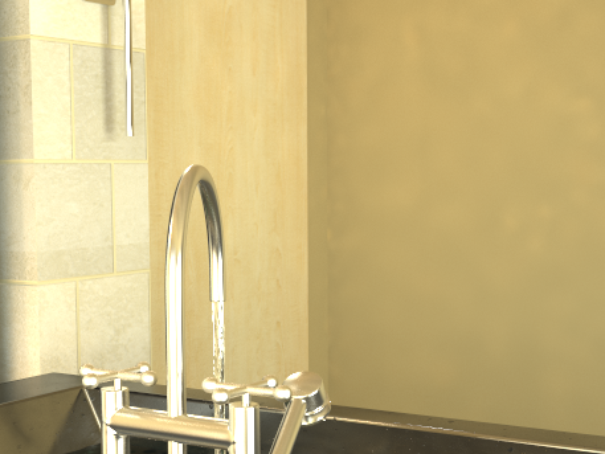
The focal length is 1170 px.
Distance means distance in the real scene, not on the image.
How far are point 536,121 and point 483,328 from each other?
32.0 inches

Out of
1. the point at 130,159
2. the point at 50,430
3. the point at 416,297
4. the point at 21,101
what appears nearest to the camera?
the point at 50,430

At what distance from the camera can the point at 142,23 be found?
3.30 m

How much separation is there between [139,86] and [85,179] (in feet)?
1.15

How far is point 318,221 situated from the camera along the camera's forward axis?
190 inches

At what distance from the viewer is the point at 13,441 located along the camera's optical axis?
2245 mm

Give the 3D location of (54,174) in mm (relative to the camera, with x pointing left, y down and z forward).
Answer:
(638, -136, 3006)

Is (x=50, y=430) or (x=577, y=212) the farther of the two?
(x=577, y=212)

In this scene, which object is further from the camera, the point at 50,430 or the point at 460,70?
the point at 460,70

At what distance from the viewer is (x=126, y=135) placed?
10.2 ft

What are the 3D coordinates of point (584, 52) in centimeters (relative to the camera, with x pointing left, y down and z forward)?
(-101, -62, 432)

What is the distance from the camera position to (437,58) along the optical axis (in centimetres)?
462

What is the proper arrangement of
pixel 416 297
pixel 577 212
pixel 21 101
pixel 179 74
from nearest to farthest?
pixel 21 101, pixel 179 74, pixel 577 212, pixel 416 297

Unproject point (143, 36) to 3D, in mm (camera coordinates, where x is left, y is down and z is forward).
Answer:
(447, -533, 3311)

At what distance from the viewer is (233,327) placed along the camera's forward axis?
14.1ft

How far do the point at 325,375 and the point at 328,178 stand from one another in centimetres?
82

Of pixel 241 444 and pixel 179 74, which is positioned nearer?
pixel 241 444

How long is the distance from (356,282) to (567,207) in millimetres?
929

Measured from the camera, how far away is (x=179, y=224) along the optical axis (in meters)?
1.18

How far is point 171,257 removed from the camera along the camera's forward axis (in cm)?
116

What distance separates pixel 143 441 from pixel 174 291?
1.30 metres

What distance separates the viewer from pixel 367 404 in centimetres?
484

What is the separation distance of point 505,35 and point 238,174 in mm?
1124
